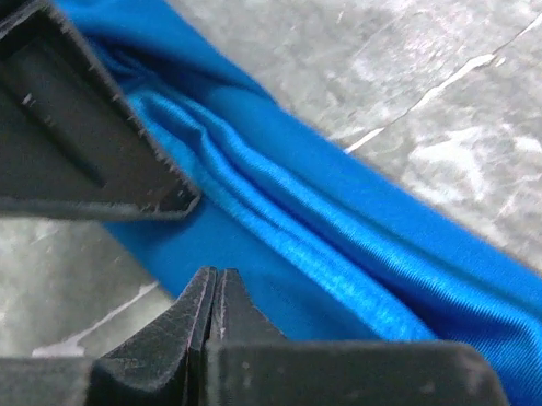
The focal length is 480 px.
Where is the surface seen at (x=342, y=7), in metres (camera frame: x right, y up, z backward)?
(0.027, 0.074, -0.184)

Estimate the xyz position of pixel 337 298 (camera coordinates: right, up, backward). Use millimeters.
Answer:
(20, -29, -147)

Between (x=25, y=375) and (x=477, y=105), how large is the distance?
156 millimetres

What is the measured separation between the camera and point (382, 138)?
165 millimetres

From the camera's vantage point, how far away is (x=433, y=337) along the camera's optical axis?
13.7cm

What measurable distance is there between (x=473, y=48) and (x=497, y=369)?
0.10 meters

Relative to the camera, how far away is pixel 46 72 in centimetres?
13.8

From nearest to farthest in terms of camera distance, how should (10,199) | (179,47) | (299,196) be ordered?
1. (10,199)
2. (299,196)
3. (179,47)

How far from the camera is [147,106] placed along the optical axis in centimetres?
18.7

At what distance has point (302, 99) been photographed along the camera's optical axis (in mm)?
179

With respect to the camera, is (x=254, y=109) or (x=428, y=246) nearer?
(x=428, y=246)

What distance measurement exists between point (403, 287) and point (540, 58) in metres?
0.08

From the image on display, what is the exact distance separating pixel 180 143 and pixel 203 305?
0.09m

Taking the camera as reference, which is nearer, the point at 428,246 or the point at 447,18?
the point at 428,246

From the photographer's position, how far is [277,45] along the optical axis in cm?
19.0

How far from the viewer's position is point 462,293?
0.442 feet

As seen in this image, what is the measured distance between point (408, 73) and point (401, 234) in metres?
0.06

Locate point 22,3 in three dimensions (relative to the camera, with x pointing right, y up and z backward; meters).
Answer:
(-0.067, 0.054, -0.125)

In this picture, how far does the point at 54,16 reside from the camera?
129 mm

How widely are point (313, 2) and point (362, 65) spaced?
3.6 centimetres

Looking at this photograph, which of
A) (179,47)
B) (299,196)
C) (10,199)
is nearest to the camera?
(10,199)

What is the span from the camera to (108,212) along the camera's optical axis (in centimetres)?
14.8

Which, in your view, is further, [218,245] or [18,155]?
[218,245]
